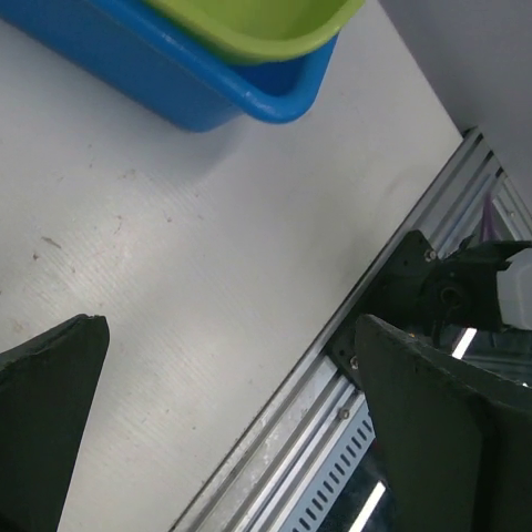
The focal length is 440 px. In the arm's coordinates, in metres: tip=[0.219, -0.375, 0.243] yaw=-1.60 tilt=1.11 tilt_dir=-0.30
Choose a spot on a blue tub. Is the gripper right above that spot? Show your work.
Blue tub: pixel (119, 39)
Where the gripper would land: (94, 331)
Error right in the image: about -0.014 m (as if seen from straight overhead; perspective puts the point's pixel right of the landing spot)
Error up in the image: about 0.191 m
Image right, in the arm's axes = (cos(yaw), sin(yaw)) = (cos(-1.60), sin(-1.60)) = (-0.029, -1.000)
Image up, in the arm's axes = (-sin(yaw), cos(yaw)) = (1.000, -0.029)
Move = error right * image right + error up * image up = -0.014 * (-0.029, -1.000) + 0.191 * (1.000, -0.029) = (0.191, 0.008) m
Target = tip + move = (0.219, -0.375) + (0.191, 0.008) = (0.410, -0.367) m
Length of the move = sqrt(0.191^2 + 0.008^2) = 0.191 m
Lined up (within 0.02 m)? 0.191 >= 0.02, so no
